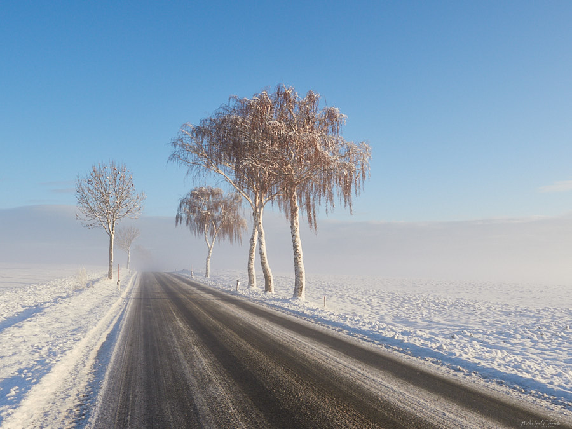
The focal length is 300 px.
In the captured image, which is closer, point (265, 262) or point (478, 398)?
point (478, 398)

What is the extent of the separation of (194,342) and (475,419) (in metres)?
5.57

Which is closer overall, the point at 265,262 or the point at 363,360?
the point at 363,360

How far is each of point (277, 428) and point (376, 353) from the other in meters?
3.88

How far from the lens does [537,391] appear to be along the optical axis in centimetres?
459

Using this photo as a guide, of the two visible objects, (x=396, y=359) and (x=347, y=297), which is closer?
(x=396, y=359)

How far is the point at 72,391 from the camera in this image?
429 cm

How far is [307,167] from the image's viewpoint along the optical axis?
15977 millimetres

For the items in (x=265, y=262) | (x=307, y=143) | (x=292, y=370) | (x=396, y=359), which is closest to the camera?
(x=292, y=370)

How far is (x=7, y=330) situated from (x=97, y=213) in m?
18.1

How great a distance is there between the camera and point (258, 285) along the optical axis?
86.5ft

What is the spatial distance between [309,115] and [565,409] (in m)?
14.4

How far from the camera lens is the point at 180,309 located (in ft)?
39.8

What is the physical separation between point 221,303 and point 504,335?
1091 centimetres

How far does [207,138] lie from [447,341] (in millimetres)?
15217

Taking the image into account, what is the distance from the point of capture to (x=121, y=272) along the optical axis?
44.3m

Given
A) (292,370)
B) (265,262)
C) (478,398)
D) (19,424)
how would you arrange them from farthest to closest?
(265,262) → (292,370) → (478,398) → (19,424)

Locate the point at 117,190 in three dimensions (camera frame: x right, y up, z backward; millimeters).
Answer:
(-13622, 1957, -24078)

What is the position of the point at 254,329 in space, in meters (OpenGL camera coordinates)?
(-0.89, -3.25, -8.41)

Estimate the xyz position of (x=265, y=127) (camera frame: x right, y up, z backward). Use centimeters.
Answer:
(-105, 455, -1552)

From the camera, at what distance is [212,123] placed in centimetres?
1734

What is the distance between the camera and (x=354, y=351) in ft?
21.0

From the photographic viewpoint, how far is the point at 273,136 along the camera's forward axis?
50.7 feet
